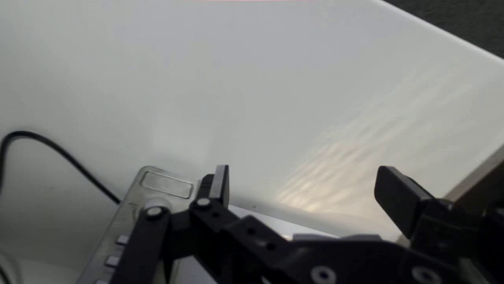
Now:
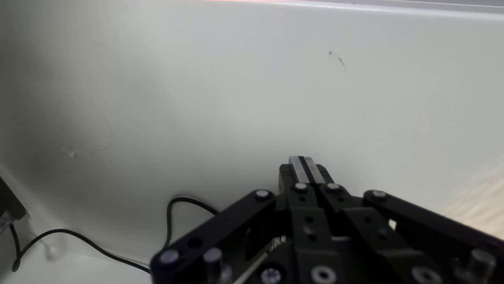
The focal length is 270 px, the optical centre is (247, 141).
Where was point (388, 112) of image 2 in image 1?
[261, 58]
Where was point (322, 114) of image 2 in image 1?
[202, 48]
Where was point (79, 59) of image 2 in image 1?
out of view
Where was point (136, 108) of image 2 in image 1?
out of view
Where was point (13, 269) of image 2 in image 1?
out of view
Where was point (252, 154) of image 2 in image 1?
[123, 83]
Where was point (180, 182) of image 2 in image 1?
[25, 110]
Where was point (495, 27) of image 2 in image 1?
out of view
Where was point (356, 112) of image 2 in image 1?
[234, 52]
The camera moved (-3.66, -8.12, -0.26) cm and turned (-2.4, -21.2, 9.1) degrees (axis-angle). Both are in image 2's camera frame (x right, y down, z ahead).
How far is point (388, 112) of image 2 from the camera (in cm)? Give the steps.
Same point in image 1: (261, 58)
Lens distortion: small
Corrected for the turn = (261, 58) rotated by (2.4, 21.2, -9.1) degrees = (352, 28)
Disparity in y = 28 - 112 = -84 px
Pixels from centre = 28 - 141 = -113 px
Depth = (focal length * move down - pixels from centre * move ahead) / disparity = (270 * (-8.12) - (-113) * (-0.26)) / (-84) = (-2192.4 - 29.38) / (-84) = -2221.78 / (-84) = 26.4 cm
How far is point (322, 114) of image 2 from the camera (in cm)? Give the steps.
Same point in image 1: (202, 48)
Lens distortion: small
Corrected for the turn = (202, 48) rotated by (2.4, 21.2, -9.1) degrees = (287, 36)
Disparity in y = 36 - 114 = -78 px
Pixels from centre = 36 - 141 = -105 px
Depth = (focal length * move down - pixels from centre * move ahead) / disparity = (270 * (-8.12) - (-105) * (-0.26)) / (-78) = (-2192.4 - 27.3) / (-78) = -2219.7 / (-78) = 28.5 cm
